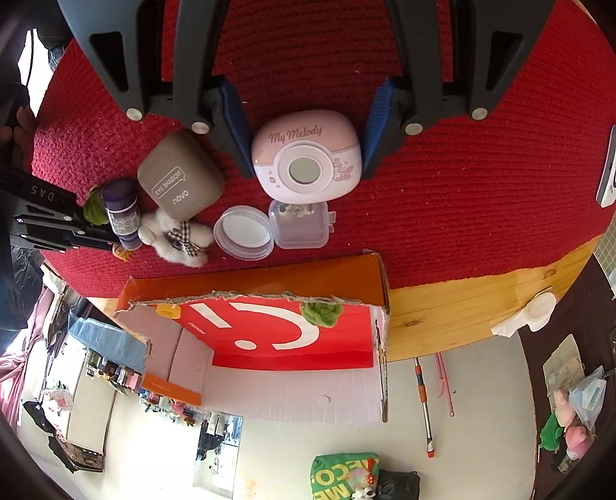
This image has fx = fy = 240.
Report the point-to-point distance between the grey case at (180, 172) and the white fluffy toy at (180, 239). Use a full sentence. The Euclidean distance from the grey case at (180, 172) to the white fluffy toy at (180, 239) measures 5.7 cm.
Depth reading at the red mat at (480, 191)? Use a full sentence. The red mat at (480, 191) appears at a camera distance of 12.9 cm.
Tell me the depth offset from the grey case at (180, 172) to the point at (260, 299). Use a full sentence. The range offset of the point at (260, 299) beyond the grey case at (180, 172) is 10.9 cm.
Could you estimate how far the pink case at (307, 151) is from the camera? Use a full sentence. The distance between the camera and the pink case at (307, 151) comes out to 9.5 cm.
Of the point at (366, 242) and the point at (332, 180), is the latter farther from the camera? no
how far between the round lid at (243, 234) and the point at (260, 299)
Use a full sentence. Measured in 3D, the distance from the round lid at (243, 234) to the point at (260, 299) is 8.9 cm.
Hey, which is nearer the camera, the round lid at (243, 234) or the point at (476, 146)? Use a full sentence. Of the round lid at (243, 234) and the point at (476, 146), nearest the camera position is the point at (476, 146).
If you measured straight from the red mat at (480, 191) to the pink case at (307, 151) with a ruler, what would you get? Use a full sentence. A straight line from the red mat at (480, 191) to the pink case at (307, 151) would be 12.3 cm long.
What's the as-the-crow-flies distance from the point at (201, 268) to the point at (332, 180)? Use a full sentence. The Euclidean distance from the point at (201, 268) to the point at (332, 180) measures 14.4 cm.
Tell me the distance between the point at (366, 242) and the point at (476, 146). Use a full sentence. The distance of the point at (366, 242) from the point at (476, 146) is about 10.1 cm.
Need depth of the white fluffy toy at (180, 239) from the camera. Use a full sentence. From where the picture was taken, the white fluffy toy at (180, 239) is about 14.9 cm away.
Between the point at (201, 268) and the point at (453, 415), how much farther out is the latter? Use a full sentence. Compared with the point at (201, 268), the point at (453, 415) is farther from the lens by 66.8 cm.
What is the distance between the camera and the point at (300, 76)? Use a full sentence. From where the picture was taken, the point at (300, 76) is about 9.3 cm away.
